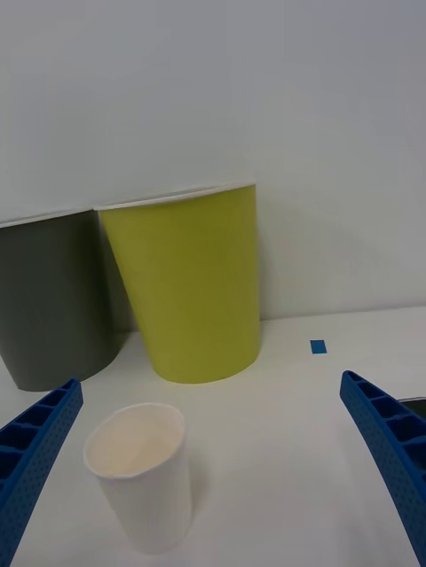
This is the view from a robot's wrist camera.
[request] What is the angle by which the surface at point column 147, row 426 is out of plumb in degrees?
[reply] About 15 deg.
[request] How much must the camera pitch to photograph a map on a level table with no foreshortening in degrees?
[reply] About 73 deg.
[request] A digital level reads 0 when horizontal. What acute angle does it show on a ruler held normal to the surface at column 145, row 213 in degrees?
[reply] About 10 deg.
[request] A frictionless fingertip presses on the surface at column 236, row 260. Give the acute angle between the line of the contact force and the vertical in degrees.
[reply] About 84 deg.
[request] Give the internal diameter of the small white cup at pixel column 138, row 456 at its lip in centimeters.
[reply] About 6.3 centimeters.
